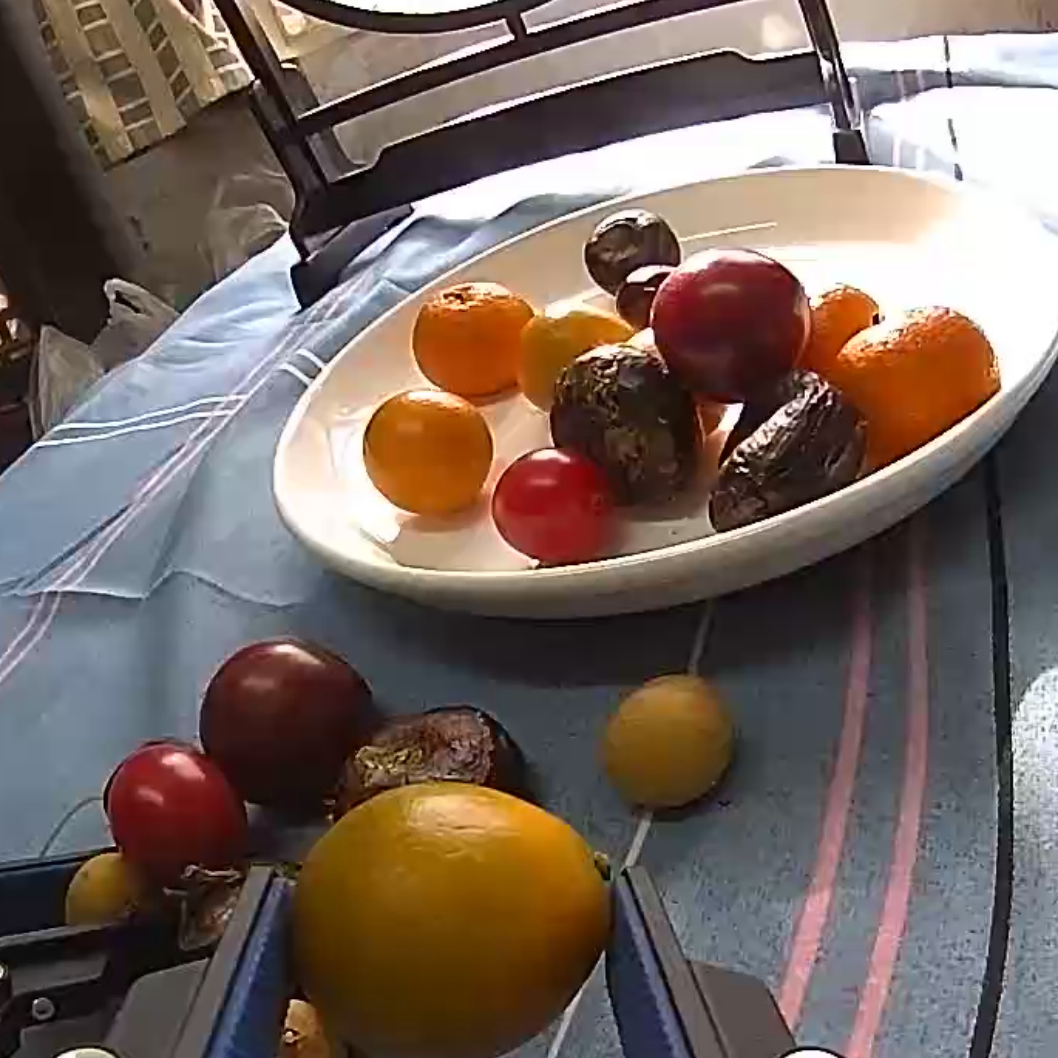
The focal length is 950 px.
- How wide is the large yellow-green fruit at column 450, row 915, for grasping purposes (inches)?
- Just about 1.5 in.
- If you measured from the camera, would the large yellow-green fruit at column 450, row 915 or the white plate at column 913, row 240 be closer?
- The closer one is the large yellow-green fruit.
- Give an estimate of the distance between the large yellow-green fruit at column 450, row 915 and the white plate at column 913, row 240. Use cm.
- Around 29.4 cm, point to point.
